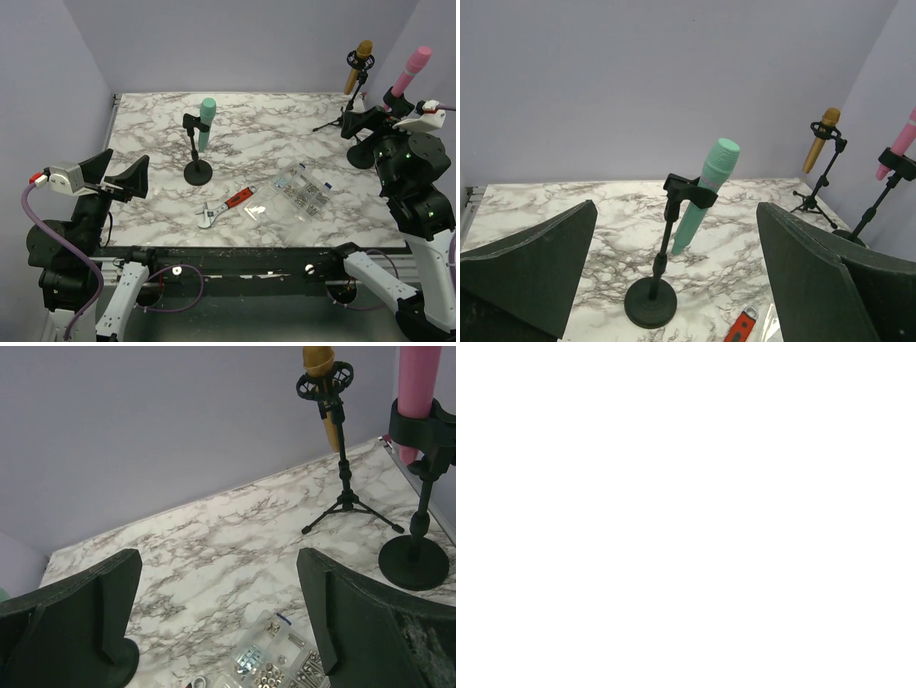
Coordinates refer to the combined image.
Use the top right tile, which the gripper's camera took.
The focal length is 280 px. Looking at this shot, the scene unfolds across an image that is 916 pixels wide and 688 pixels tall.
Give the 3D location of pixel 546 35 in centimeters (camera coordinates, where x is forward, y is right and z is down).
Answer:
(62.5, -32.5, -31.3)

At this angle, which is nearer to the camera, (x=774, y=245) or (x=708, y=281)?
(x=774, y=245)

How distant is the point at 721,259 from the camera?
72.1cm

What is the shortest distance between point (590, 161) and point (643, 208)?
0.703 feet

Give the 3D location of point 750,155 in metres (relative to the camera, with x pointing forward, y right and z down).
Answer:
(1.025, 0.222, -0.068)

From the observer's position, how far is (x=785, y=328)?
10.8cm

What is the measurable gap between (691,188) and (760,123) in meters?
0.614

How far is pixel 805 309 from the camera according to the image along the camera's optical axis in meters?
0.089

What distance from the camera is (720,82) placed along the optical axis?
2.696 feet

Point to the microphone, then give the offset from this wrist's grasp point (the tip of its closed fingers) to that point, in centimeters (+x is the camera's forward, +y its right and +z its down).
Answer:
(720, 160), offset (25.1, 5.0, -3.8)

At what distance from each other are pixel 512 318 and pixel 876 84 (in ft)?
3.643

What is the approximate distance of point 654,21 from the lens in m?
0.676

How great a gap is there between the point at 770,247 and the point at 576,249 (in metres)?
0.087

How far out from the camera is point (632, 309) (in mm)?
547

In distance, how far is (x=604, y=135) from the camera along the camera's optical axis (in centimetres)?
80.8

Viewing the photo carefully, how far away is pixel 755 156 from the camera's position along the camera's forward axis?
1036 millimetres

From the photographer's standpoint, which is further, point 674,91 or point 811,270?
point 674,91

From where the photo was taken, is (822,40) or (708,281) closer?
(708,281)
